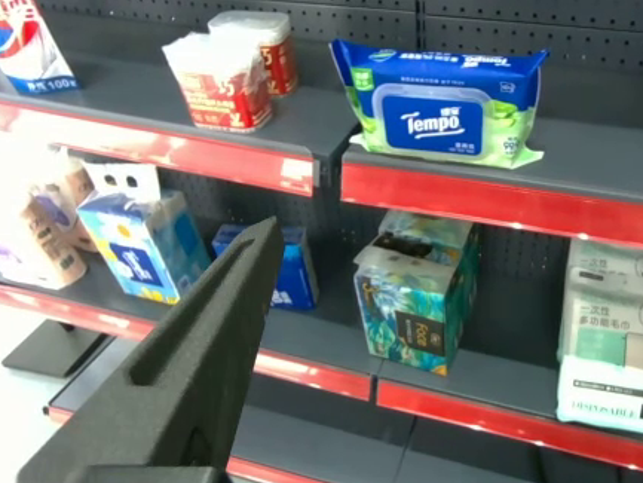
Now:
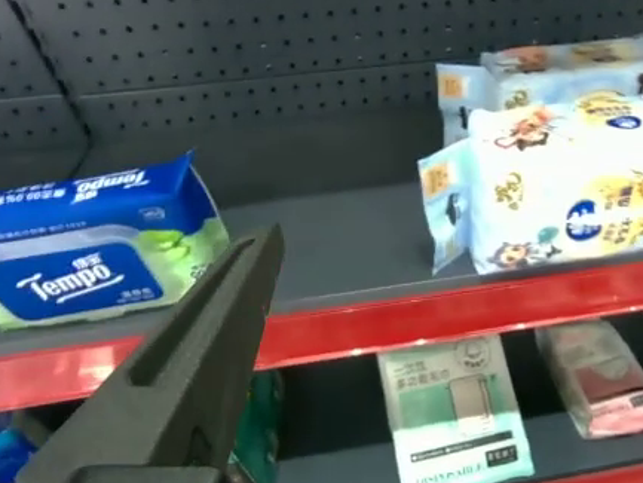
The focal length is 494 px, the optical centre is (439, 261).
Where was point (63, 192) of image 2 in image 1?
[456, 59]
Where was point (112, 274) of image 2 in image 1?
[458, 126]
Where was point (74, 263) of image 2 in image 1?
[442, 111]
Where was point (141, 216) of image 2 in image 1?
[499, 87]
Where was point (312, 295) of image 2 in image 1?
[583, 185]
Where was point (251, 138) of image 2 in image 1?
hidden
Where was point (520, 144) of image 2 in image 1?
out of view
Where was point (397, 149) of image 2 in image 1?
out of view
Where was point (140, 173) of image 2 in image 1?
[504, 59]
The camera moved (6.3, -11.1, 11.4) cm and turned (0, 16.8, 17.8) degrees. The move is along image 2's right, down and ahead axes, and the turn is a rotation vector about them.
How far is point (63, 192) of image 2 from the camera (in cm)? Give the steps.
Match in image 1: (456, 59)
Lens distortion: small
With the camera's turn undone = (456, 59) rotated by (0, -16.8, -17.8) degrees = (243, 76)
Disparity in x = 243 - 63 = 180 px
Pixels from centre = 243 - 439 = -196 px
Depth = (focal length * move right - pixels from centre * move ahead) / disparity = (494 * 6.3 - (-196) * 11.4) / 180 = (3112.2 - (-2234.4)) / 180 = 5346.6 / 180 = 29.7 cm
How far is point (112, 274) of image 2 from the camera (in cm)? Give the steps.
Match in image 1: (458, 126)
Lens distortion: small
With the camera's turn undone = (458, 126) rotated by (0, -16.8, -17.8) degrees = (268, 144)
Disparity in x = 268 - 112 = 156 px
Pixels from centre = 268 - 439 = -171 px
Depth = (focal length * move right - pixels from centre * move ahead) / disparity = (494 * 6.3 - (-171) * 11.4) / 156 = (3112.2 - (-1949.4)) / 156 = 5061.6 / 156 = 32.4 cm
